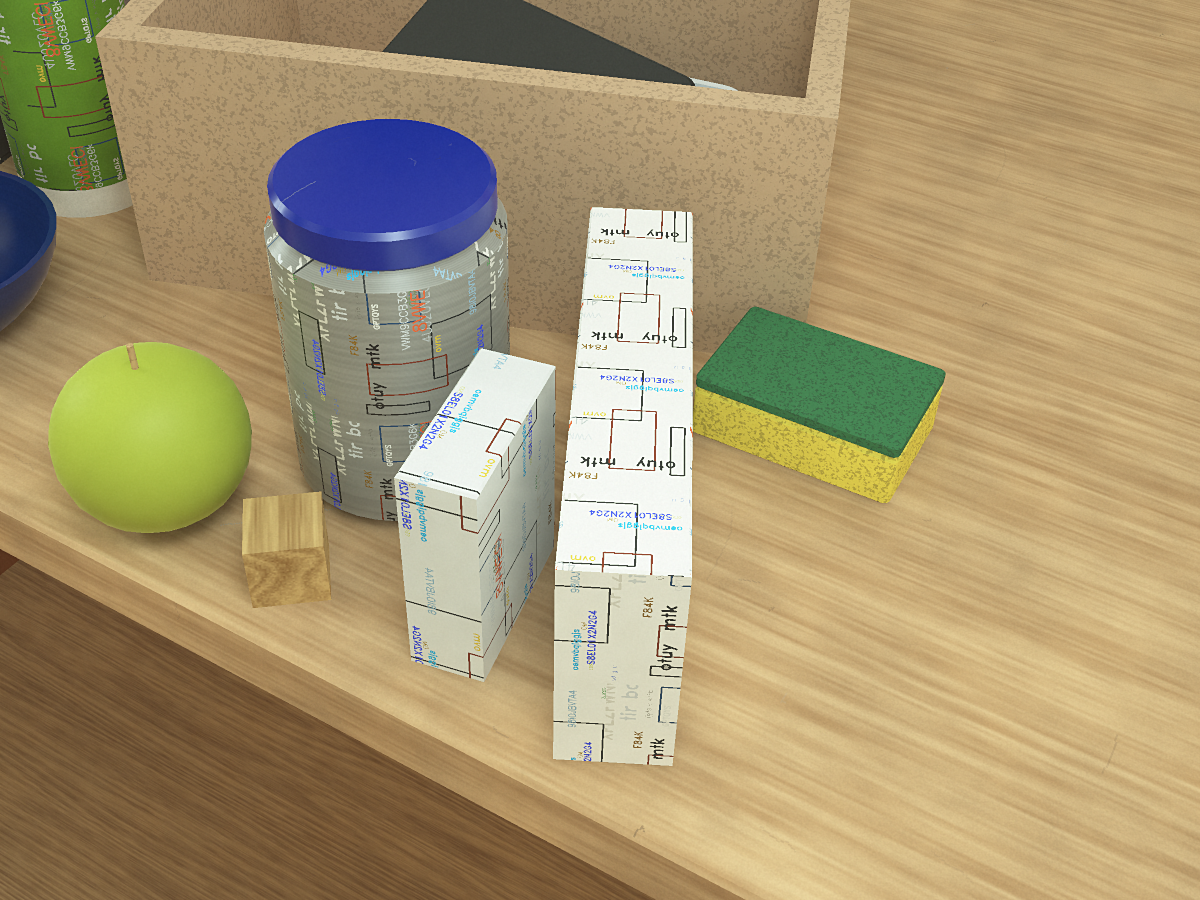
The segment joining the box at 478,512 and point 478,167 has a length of 5.0 inches.
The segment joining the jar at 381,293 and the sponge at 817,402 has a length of 7.2 inches.
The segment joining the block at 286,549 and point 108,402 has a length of 3.2 inches.
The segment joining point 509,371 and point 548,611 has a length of 3.7 inches.
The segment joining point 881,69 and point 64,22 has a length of 17.7 inches.
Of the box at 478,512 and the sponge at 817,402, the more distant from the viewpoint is the sponge.
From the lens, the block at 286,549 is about 19.6 inches away.
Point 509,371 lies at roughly 18.8 inches from the camera.
